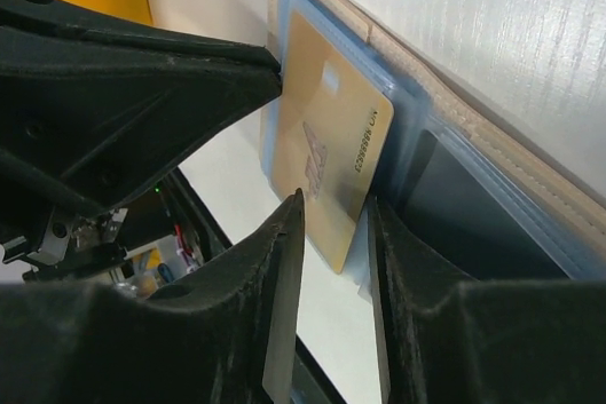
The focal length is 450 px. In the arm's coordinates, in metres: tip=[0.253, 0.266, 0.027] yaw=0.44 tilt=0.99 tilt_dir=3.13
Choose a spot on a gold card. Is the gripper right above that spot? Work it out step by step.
Gold card: at (335, 117)
Spot straight below the gripper: (343, 202)
Error right in the image ≈ -0.004 m
Error up in the image ≈ 0.029 m
Image right, in the arm's axes = (cos(yaw), sin(yaw)) = (cos(0.44), sin(0.44)) = (0.905, 0.426)
Image up, in the arm's axes = (-sin(yaw), cos(yaw)) = (-0.426, 0.905)
Move = error right · image right + error up · image up = -0.004 · (0.905, 0.426) + 0.029 · (-0.426, 0.905) = (-0.016, 0.025) m
New position = tip + move = (0.253, 0.266) + (-0.016, 0.025) = (0.237, 0.291) m
Distance to move = √((-0.016)² + 0.025²) = 0.030 m
Lined up (within 0.02 m)? 0.030 ≥ 0.02, so no
